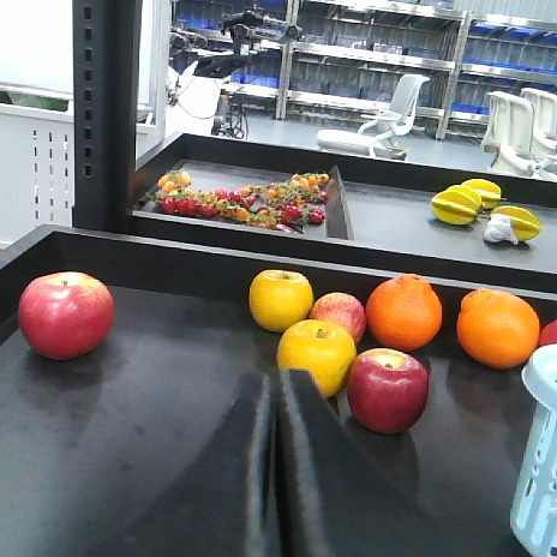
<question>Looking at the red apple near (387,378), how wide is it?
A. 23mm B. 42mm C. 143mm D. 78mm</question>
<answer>D</answer>
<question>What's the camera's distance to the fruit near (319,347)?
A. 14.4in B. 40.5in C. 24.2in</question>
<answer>C</answer>
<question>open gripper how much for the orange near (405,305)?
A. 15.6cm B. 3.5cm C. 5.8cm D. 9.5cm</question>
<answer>D</answer>
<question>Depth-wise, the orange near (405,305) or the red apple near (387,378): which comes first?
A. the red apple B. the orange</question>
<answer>A</answer>
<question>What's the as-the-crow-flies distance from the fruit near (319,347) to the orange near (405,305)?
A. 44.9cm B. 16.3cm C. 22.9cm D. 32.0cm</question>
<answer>B</answer>
